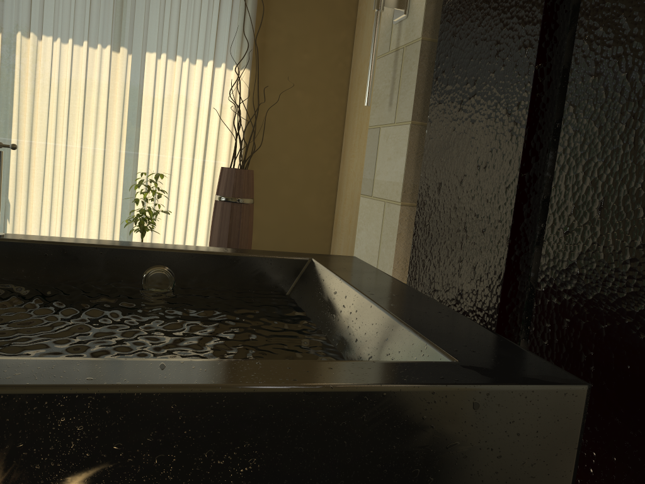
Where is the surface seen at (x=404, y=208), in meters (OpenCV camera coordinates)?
(0.31, -0.09, 2.15)

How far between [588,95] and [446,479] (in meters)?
0.91

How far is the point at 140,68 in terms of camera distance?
3.50m

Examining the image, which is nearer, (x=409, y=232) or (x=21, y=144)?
(x=409, y=232)

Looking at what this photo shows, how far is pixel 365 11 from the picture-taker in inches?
146

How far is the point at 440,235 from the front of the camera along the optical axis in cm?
186

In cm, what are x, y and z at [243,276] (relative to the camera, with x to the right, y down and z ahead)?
(-23, 13, 165)

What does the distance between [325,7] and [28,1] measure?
1.83 meters

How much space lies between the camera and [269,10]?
146 inches

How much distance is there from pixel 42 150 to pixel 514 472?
341cm

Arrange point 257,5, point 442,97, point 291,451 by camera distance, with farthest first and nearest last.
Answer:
point 257,5, point 442,97, point 291,451

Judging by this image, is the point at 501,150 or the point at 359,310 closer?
the point at 359,310

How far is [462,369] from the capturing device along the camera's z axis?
824 millimetres

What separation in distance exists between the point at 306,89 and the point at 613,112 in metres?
2.86

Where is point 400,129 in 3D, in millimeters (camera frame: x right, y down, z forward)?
(308, -408, 2195)

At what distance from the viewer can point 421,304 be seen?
123 centimetres

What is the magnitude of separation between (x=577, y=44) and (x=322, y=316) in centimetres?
88

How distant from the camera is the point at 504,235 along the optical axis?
1515 mm

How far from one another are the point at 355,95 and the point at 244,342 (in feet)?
9.38

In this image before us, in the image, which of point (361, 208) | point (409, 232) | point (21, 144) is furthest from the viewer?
point (21, 144)

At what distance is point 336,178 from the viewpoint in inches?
157

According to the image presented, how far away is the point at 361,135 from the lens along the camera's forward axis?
3605mm
